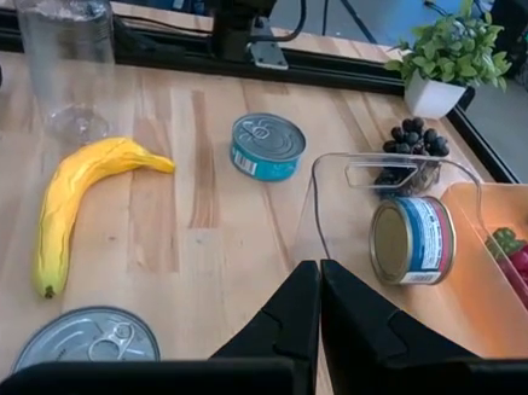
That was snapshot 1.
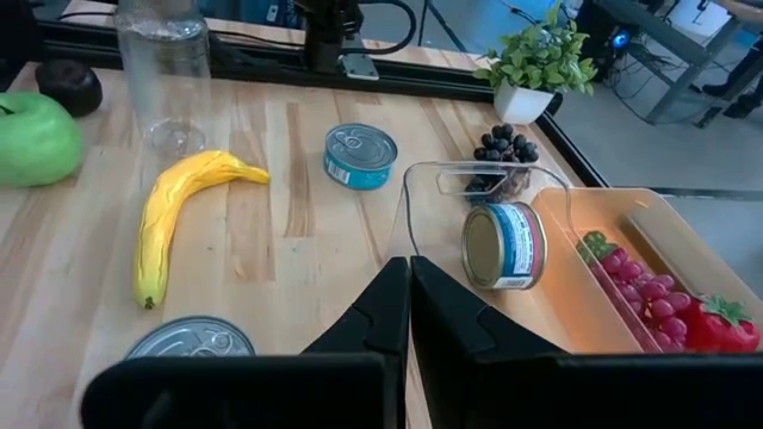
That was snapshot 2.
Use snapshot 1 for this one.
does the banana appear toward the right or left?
Left.
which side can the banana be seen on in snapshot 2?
Left.
